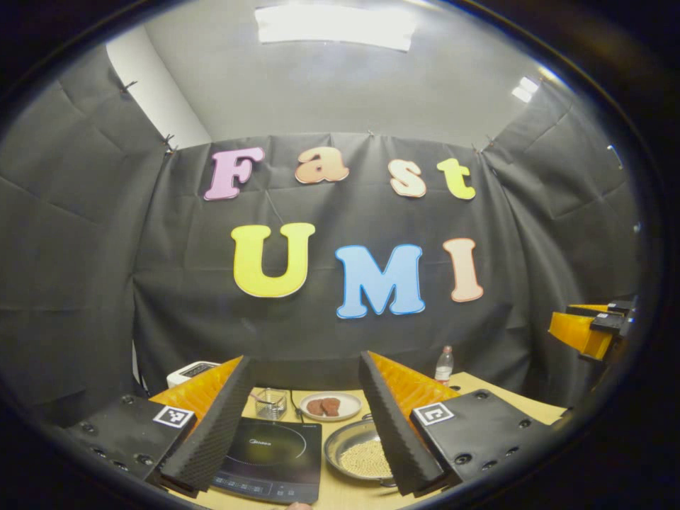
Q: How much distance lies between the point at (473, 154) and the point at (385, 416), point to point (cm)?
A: Straight line: 174.4 cm.
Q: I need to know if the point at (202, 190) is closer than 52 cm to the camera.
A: no
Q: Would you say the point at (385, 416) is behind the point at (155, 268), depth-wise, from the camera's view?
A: no
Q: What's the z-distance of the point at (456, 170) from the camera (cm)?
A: The depth is 117.6 cm.
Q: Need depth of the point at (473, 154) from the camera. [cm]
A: 125.1 cm or so.
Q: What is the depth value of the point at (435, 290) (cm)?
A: About 94.6 cm.
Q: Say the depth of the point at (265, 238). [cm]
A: Somewhere near 93.8 cm.
